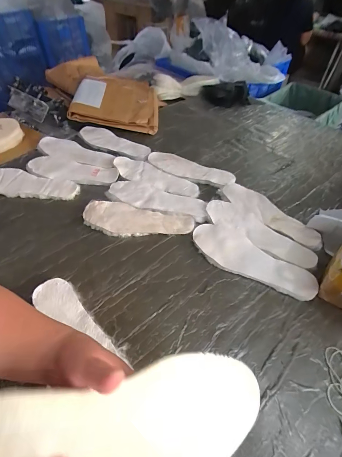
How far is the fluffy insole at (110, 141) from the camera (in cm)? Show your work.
Edge pixels: (79, 132), (149, 153)
Actual size ≈ 23.6 cm
Size in pixels = sqrt((149 - 79)^2 + (153 - 132)^2) = 73 px
Focal length ≈ 250 px
Depth = focal length * actual size / size in pixels = 250 * 23.6 / 73 = 80.8 cm
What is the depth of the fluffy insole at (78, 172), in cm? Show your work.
Edge pixels: (28, 162), (117, 179)
Actual size ≈ 25.1 cm
Size in pixels = sqrt((117 - 28)^2 + (179 - 162)^2) = 91 px
Depth = focal length * actual size / size in pixels = 250 * 25.1 / 91 = 69.0 cm
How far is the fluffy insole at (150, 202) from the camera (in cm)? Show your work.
Edge pixels: (108, 189), (208, 215)
Actual size ≈ 26.0 cm
Size in pixels = sqrt((208 - 108)^2 + (215 - 189)^2) = 103 px
Depth = focal length * actual size / size in pixels = 250 * 26.0 / 103 = 63.1 cm
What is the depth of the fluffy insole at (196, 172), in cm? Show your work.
Edge pixels: (148, 156), (234, 183)
Actual size ≈ 25.9 cm
Size in pixels = sqrt((234 - 148)^2 + (183 - 156)^2) = 90 px
Depth = focal length * actual size / size in pixels = 250 * 25.9 / 90 = 71.9 cm
